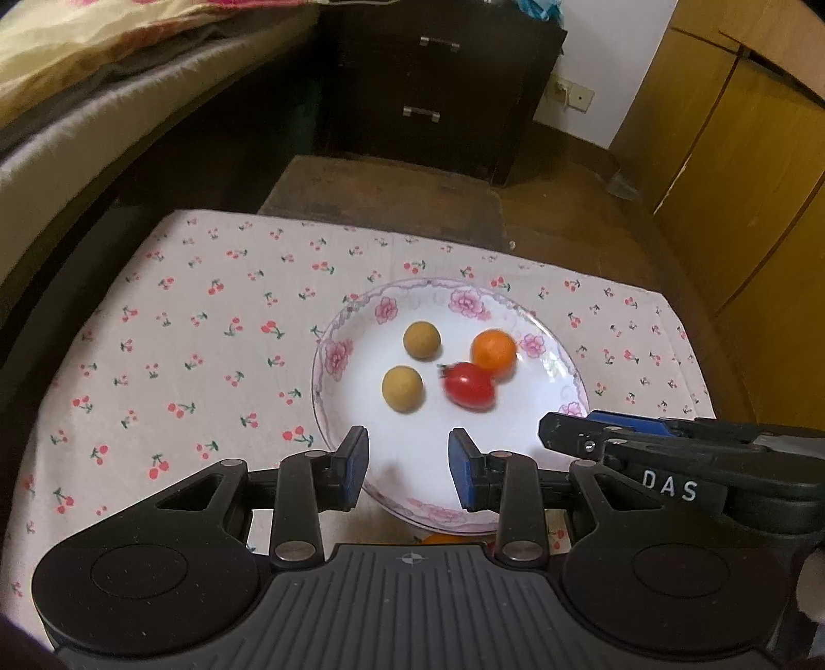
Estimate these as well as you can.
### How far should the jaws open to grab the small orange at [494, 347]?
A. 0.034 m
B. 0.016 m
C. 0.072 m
A

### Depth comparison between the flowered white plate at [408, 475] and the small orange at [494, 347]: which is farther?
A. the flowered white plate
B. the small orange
B

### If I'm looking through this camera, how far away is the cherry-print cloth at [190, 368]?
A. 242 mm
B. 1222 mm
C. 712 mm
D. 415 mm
A

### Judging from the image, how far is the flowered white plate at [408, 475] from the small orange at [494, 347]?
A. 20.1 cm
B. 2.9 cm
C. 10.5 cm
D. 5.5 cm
C

